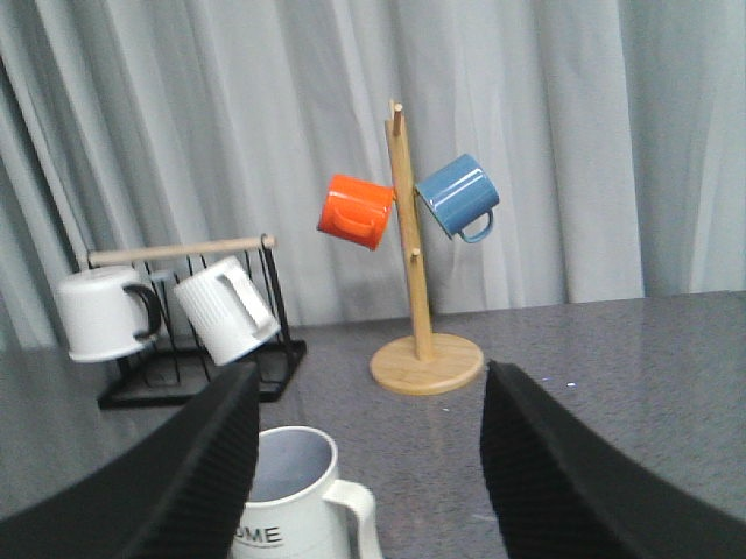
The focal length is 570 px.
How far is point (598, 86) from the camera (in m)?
0.674
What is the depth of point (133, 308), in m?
0.674
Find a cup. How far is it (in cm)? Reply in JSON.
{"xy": [459, 192], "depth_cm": 59.1}
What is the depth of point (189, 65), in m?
0.767
